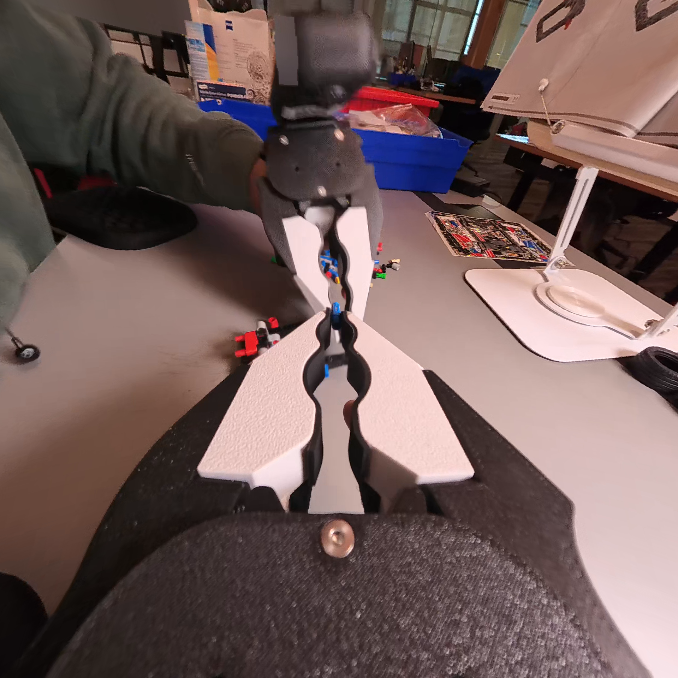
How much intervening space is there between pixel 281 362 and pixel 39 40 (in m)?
0.408

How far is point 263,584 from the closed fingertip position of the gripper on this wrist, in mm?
121

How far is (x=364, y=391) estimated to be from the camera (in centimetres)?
9.6

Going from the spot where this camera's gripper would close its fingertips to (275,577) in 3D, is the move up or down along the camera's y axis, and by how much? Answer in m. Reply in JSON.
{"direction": "down", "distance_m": 0.052}

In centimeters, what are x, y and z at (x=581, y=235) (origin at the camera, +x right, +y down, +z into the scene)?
(154.7, -66.3, 181.3)

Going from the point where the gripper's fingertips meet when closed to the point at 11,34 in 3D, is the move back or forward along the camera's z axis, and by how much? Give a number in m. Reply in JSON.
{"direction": "forward", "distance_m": 0.093}

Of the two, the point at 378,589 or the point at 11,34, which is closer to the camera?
the point at 378,589

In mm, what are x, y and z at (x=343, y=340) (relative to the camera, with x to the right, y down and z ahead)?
(2, 1, 130)

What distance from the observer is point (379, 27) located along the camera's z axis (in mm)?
4995

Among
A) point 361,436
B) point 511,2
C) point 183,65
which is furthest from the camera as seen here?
point 511,2

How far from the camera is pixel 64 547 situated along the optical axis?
138mm

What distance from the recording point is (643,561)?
161 mm

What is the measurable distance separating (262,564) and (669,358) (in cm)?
39.7

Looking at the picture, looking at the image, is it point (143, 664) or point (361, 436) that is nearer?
point (143, 664)

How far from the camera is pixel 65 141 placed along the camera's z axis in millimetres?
304

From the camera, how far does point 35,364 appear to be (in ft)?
0.682

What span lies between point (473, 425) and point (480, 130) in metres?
4.093

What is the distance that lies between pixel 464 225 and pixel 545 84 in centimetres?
21.0

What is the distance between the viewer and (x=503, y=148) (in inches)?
178.11

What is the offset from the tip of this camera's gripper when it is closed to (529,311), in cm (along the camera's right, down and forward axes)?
(22.0, -1.7, 17.7)

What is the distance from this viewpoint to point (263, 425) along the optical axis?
0.245 feet

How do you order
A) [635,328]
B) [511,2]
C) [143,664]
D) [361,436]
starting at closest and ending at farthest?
[143,664]
[361,436]
[635,328]
[511,2]

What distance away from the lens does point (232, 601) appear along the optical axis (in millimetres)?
43

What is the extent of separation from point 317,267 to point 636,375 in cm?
31.8

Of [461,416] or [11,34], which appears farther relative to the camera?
[11,34]

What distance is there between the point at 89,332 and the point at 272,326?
14.9 centimetres

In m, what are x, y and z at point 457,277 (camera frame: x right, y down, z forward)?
(0.156, -0.081, 0.375)
